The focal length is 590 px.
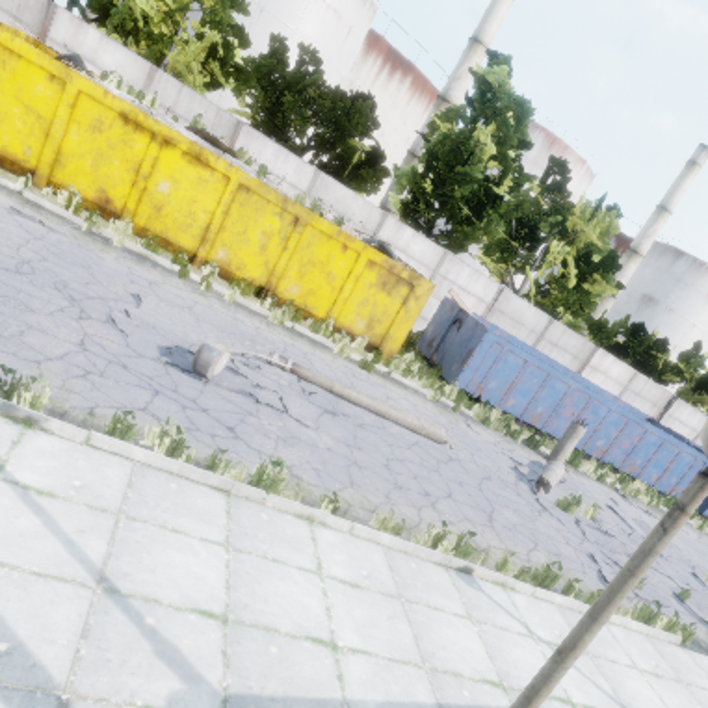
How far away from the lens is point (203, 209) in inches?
624

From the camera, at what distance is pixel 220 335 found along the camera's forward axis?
11.8 meters

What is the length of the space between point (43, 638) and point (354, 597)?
9.55 ft

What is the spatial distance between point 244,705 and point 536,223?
30726mm

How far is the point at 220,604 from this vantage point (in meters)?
4.86

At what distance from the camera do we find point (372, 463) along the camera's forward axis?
964 cm

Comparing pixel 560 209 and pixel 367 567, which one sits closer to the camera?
pixel 367 567

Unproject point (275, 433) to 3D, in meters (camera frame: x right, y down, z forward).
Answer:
(-1.11, 1.22, 8.81)

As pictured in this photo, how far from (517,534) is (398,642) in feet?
16.8

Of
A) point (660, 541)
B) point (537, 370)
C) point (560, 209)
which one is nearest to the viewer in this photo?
point (660, 541)

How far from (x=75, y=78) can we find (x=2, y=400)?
11.0 meters

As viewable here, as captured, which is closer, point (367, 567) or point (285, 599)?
point (285, 599)

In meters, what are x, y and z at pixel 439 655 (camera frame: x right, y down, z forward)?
(0.87, 3.06, 5.59)

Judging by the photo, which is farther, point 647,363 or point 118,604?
point 647,363

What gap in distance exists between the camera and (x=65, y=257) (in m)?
11.5

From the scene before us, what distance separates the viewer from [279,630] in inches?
192

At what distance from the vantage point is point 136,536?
206 inches

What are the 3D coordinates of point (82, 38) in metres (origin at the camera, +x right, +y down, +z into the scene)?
(-8.05, -9.32, 20.95)

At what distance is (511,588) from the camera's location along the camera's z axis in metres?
7.76

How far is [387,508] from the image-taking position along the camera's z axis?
327 inches

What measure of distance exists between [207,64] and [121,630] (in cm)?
2176

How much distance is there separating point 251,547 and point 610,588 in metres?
3.99

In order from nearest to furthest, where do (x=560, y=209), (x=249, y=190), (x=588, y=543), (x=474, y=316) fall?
(x=588, y=543) → (x=249, y=190) → (x=474, y=316) → (x=560, y=209)
